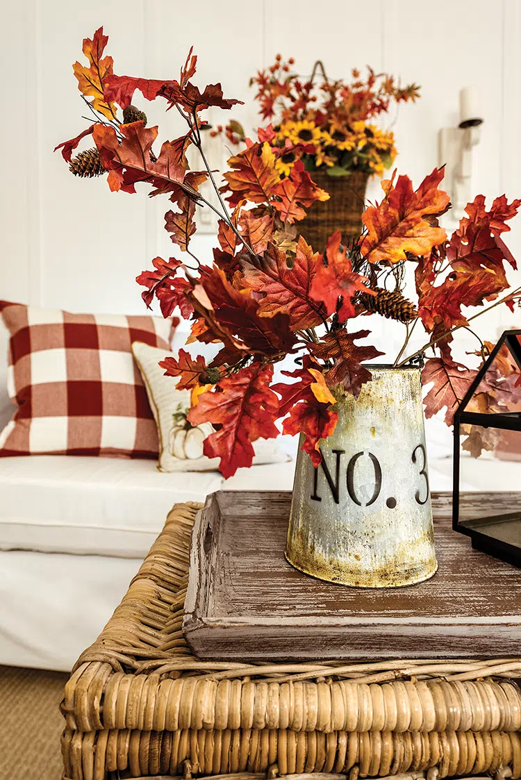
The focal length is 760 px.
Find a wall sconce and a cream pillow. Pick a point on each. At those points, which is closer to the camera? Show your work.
Wall sconce: at (461, 151), depth ~ 209.0 cm
Cream pillow: at (177, 423), depth ~ 154.1 cm
Compare the depths: 154.1 < 209.0
Closer to the camera: cream pillow
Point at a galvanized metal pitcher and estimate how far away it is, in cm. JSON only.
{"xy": [368, 492], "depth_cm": 85.0}
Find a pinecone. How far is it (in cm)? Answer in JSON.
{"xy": [389, 304], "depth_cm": 81.8}
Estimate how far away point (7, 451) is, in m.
1.608
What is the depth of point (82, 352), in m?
1.671
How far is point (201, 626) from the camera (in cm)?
79.0
